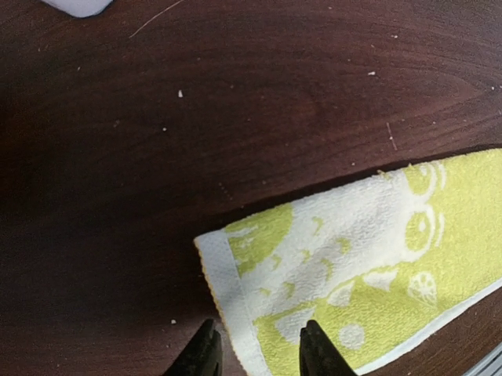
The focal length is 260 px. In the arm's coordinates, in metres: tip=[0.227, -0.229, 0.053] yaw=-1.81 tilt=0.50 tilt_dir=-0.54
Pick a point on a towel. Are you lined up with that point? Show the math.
Towel: at (380, 258)
Going straight down, the gripper lands at: (250, 305)
Error right in the image ≈ 0.077 m
Error up in the image ≈ 0.020 m
Image right, in the arm's axes = (cos(yaw), sin(yaw)) = (cos(-1.81), sin(-1.81)) = (-0.237, -0.972)
Image up, in the arm's axes = (-sin(yaw), cos(yaw)) = (0.972, -0.237)
Move = error right · image right + error up · image up = 0.077 · (-0.237, -0.972) + 0.020 · (0.972, -0.237) = (0.001, -0.080) m
Goal = tip + move = (0.227, -0.229) + (0.001, -0.080) = (0.228, -0.309) m
Length of the move = √(0.001² + (-0.080)²) = 0.080 m
Lined up (within 0.02 m)? 0.080 ≥ 0.02, so no
